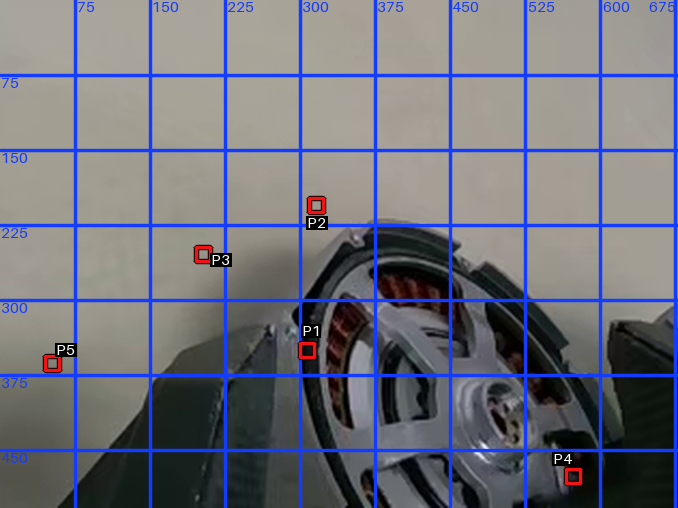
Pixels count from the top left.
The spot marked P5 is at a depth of 13.1cm.
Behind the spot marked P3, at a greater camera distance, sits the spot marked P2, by 3.3cm.
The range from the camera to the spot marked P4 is 15.5cm.
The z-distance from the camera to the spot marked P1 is 12.9cm.
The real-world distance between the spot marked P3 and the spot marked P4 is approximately 8.2cm.
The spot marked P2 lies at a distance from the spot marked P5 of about 8.4cm.
